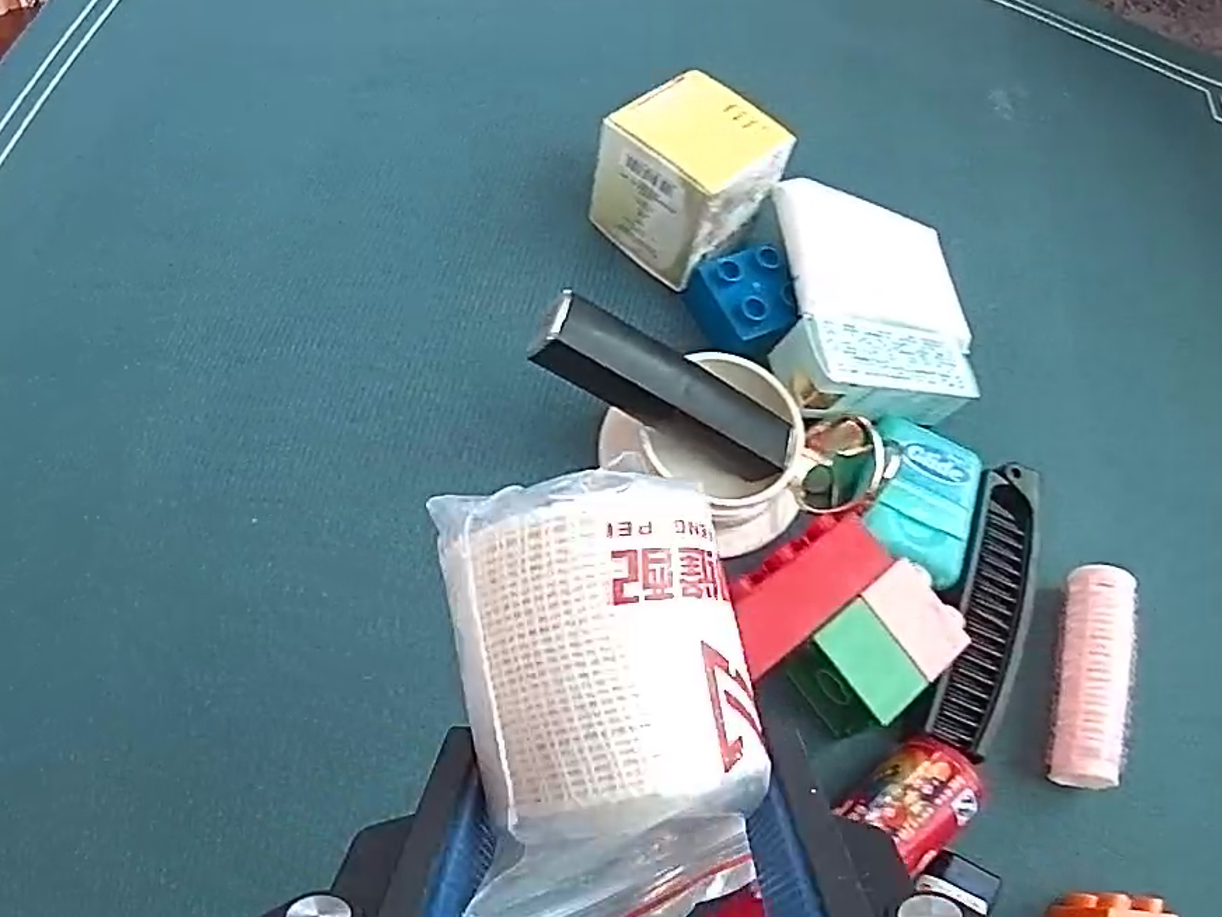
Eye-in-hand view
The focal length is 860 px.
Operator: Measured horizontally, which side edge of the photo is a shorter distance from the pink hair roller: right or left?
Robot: Right.
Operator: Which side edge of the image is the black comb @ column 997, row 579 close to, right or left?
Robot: Right.
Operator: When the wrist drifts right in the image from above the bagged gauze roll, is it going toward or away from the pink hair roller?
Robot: Toward.
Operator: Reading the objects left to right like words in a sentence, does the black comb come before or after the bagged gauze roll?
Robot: After.
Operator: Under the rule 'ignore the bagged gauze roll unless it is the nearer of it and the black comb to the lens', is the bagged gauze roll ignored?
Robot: No.
